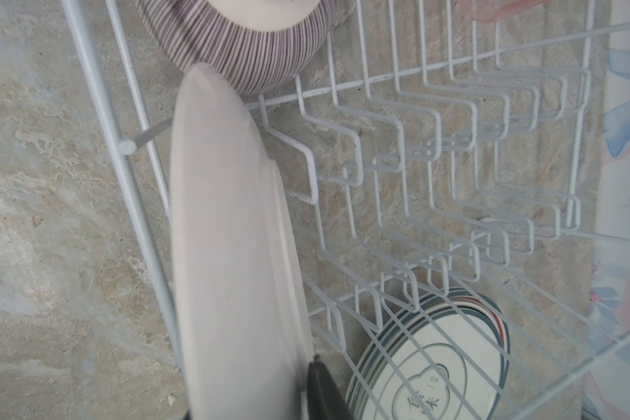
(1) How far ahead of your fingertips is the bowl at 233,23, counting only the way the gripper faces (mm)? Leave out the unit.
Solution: 85
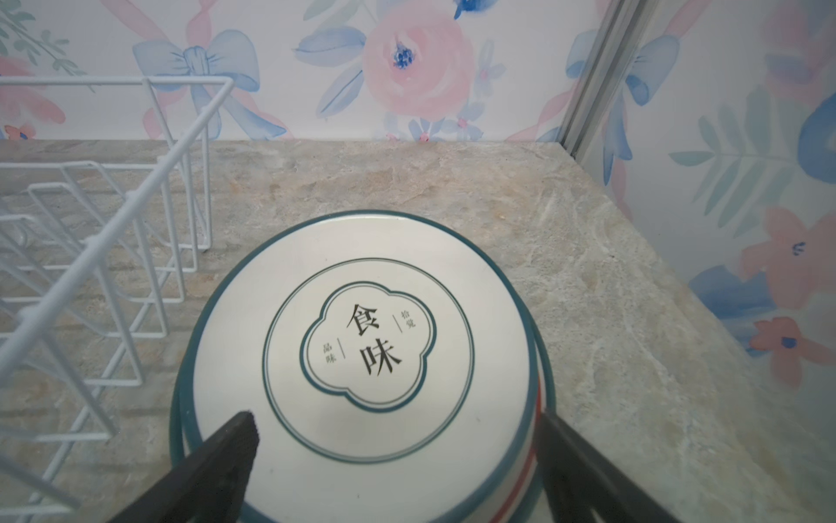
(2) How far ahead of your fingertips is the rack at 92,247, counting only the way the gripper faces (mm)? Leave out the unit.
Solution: 23
